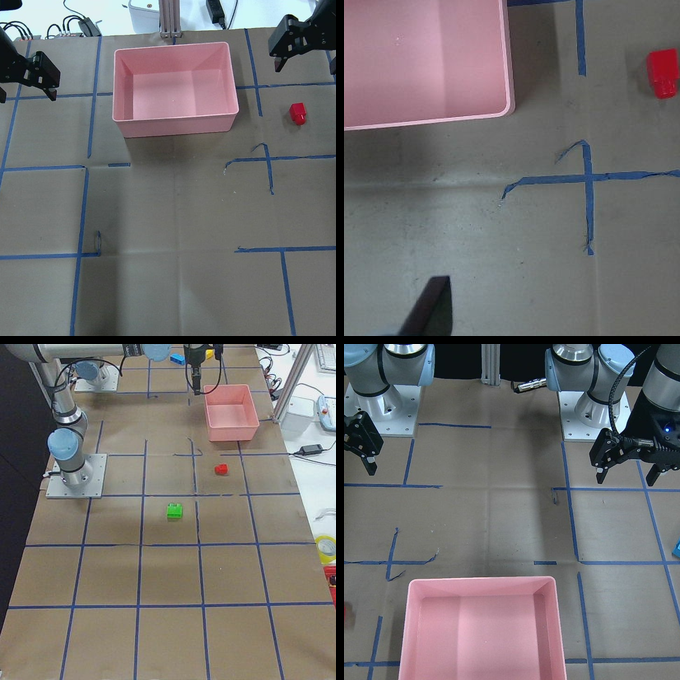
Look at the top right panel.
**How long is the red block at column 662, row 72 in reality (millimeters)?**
58

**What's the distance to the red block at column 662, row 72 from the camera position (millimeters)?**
460

